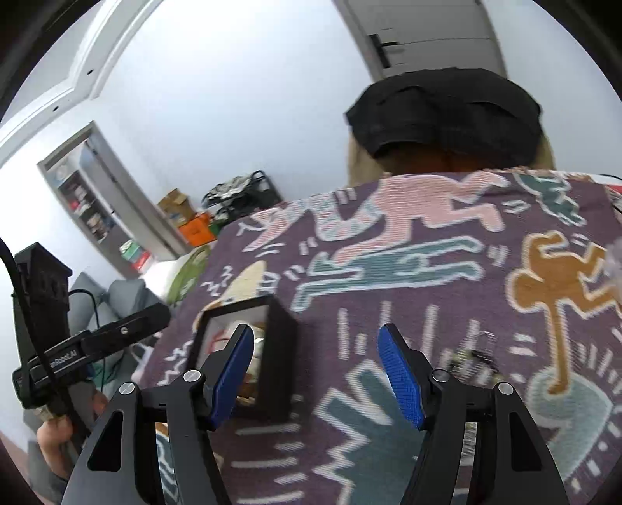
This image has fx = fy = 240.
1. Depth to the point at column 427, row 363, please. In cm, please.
8.2
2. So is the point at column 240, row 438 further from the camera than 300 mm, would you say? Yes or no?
No.
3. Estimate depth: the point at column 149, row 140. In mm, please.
1657
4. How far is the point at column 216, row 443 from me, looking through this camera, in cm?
19.6
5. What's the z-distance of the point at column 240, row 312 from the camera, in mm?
258
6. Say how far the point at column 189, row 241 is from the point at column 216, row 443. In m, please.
2.703
